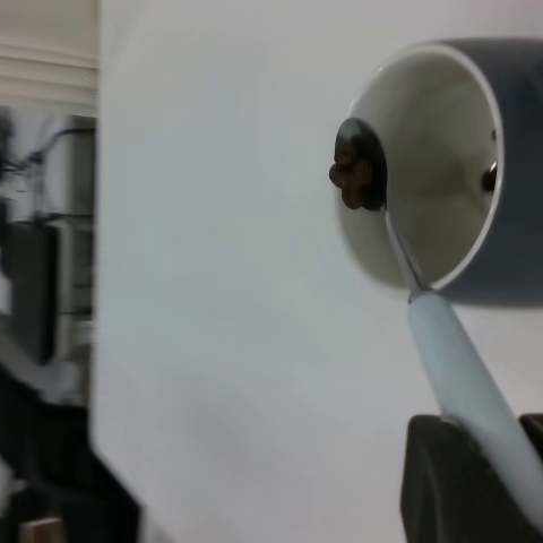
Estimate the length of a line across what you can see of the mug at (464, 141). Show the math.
Real size ≈ 7.6 cm
Endpoints: (464, 40), (464, 300)
Size in the image = 300 − 40 = 260 px
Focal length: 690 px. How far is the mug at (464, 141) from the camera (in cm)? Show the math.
Depth = focal length × real size ÷ size in the image = 690 × 7.6 ÷ 260 = 20.2 cm
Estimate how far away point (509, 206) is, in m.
0.187
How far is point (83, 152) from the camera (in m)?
1.183
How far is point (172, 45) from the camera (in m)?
0.589
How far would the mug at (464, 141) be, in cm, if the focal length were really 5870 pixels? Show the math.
Depth = focal length × real size ÷ size in the image = 5870 × 7.6 ÷ 260 = 171.6 cm
